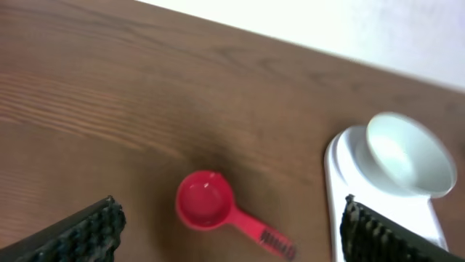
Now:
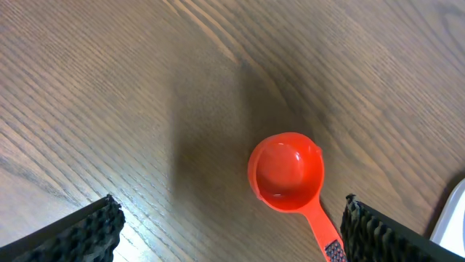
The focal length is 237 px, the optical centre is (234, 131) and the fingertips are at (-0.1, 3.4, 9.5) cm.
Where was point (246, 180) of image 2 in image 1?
[180, 223]
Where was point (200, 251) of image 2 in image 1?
out of view
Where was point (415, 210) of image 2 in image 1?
[312, 183]
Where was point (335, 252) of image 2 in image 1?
[269, 237]
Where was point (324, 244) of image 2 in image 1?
[257, 235]
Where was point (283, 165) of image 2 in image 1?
[201, 198]
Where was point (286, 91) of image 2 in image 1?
[186, 151]
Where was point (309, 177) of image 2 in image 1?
[223, 196]
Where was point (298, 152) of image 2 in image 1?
[206, 184]
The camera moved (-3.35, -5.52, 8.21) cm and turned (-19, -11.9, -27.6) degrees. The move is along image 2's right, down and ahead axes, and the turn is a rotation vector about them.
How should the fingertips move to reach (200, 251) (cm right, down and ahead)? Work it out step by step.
Match in image 1: out of view, so can't triangulate
Estimated depth: about 19.6 cm
Right of the camera = (x - centre x) * depth / focal length = (200 - 234) * 19.6 / 237 = -2.8 cm
Down from the camera = (y - centre y) * depth / focal length = (251 - 131) * 19.6 / 237 = 9.9 cm
From the fingertips = (right, down, depth) - fingertips = (-2.8, 9.9, 19.6) - (-0.1, 3.4, 9.5) = (-2.7, 6.5, 10.1) cm
Between the fingers? no
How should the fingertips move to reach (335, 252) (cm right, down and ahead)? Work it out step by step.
Match in image 1: (269, 237)
Lens distortion: small
Corrected for the turn = (269, 237) rotated by (19, 11.9, 27.6) degrees = (281, 171)
Disparity in y = 171 - 252 = -81 px
Pixels from centre = 171 - 131 = 40 px
Depth = (focal length * move down - pixels from centre * move ahead) / disparity = (237 * (-5.52) - 40 * 8.21) / (-81) = (-1308.24 - 328.4) / (-81) = -1636.64 / (-81) = 20.2 cm
Right of the camera = (x - centre x) * depth / focal length = (335 - 234) * 20.2 / 237 = 8.6 cm
Down from the camera = (y - centre y) * depth / focal length = (252 - 131) * 20.2 / 237 = 10.3 cm
From the fingertips = (right, down, depth) - fingertips = (8.6, 10.3, 20.2) - (-0.1, 3.4, 9.5) = (8.7, 6.9, 10.7) cm
Between the fingers? no
